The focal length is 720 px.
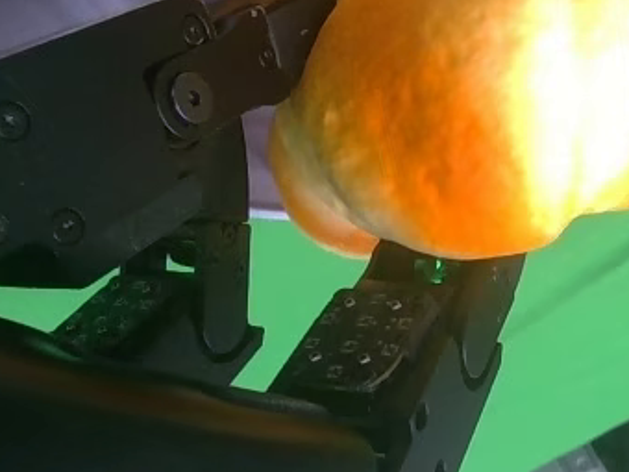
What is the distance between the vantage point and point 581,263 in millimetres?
288

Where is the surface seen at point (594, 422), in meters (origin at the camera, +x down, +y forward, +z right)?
(0.122, 0.448, 0.183)

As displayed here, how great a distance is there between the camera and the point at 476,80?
9.4 cm

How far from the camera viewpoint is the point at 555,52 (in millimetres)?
92

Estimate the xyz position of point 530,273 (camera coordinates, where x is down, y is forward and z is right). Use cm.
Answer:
(1.5, 28.0, 8.6)

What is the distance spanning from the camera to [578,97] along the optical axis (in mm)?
94

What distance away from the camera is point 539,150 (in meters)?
0.093

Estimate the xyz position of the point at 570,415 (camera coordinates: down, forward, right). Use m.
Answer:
(0.110, 0.421, 0.156)

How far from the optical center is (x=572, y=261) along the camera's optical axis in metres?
0.284

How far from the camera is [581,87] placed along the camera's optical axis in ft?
0.306

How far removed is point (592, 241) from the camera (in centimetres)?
27.7

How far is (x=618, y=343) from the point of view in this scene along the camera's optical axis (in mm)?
362
